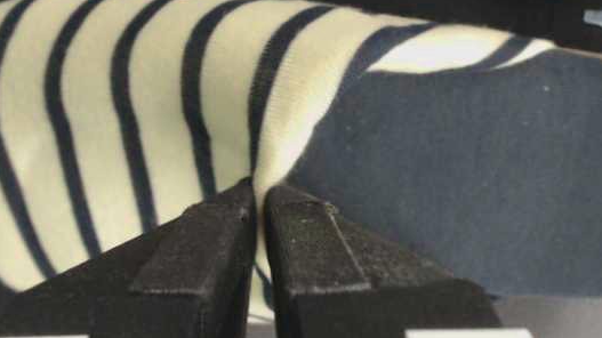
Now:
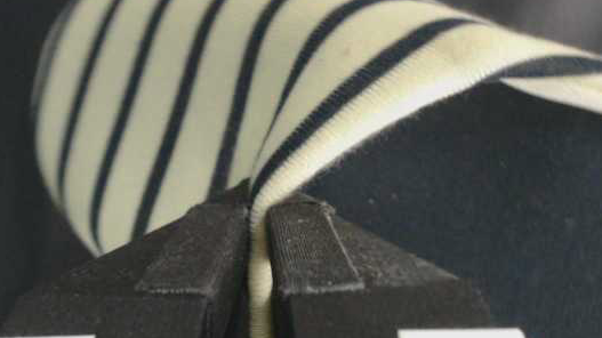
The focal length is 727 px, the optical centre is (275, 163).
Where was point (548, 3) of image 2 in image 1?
out of view
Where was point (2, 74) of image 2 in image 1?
out of view
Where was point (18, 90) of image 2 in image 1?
out of view
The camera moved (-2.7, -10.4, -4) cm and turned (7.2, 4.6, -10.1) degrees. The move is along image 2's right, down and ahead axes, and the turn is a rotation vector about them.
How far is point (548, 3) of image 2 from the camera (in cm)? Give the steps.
Match in image 1: out of view, so can't triangulate
Depth by eye ≈ 26.3 cm
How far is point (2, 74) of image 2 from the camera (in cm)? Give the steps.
Match in image 1: out of view, so can't triangulate
Depth by eye ≈ 26.7 cm
